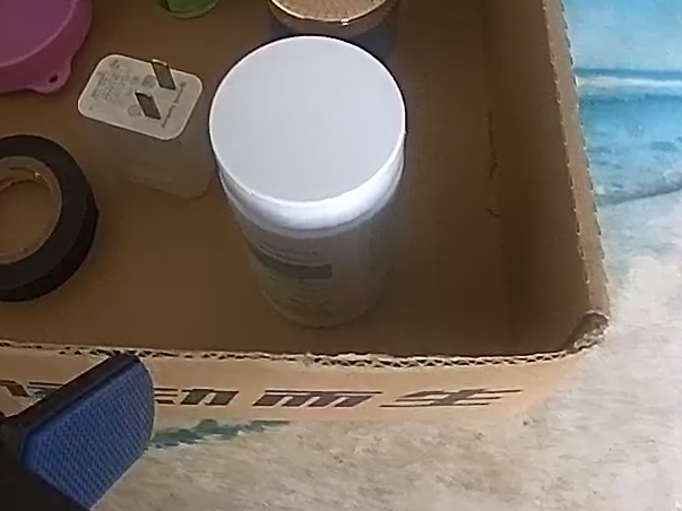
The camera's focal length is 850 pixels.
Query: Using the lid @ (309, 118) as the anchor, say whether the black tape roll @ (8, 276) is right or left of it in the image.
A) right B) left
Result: B
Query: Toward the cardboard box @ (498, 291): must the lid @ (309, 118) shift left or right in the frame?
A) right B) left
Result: A
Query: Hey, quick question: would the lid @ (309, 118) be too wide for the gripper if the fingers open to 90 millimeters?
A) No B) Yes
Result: A
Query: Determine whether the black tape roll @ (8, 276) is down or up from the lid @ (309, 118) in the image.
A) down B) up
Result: A
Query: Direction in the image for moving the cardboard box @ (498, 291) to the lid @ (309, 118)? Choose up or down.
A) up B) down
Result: A
